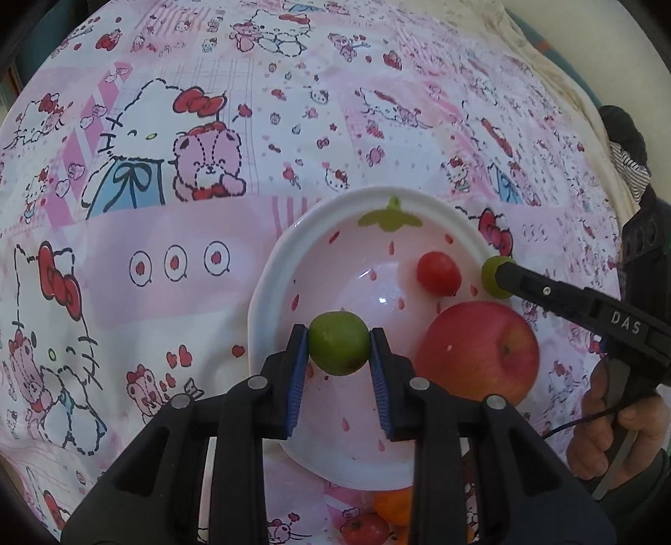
Depth of the green fruit at (339, 342) from the viewer? Reply in plain English.
Answer:
About 11 cm.
How far does the camera sit from the cartoon-print bed sheet at (168, 218)? Reply in plain English.
Answer:
I'd estimate 12 cm.
The red apple at (478, 350) further away than pixel (445, 316)? Yes or no?
Answer:
No
Depth comparison between pixel (263, 216) and the cherry tomato at (438, 273): which is farther? Reply in plain English.
Answer:
My answer is the cherry tomato at (438, 273).
Give the depth of the strawberry bowl at (269, 285) relative to the camera. Reply in plain English.
Answer:
I'd estimate 12 cm.
distance from camera to pixel (426, 220)? Reply in plain English.
Answer:
About 18 cm.
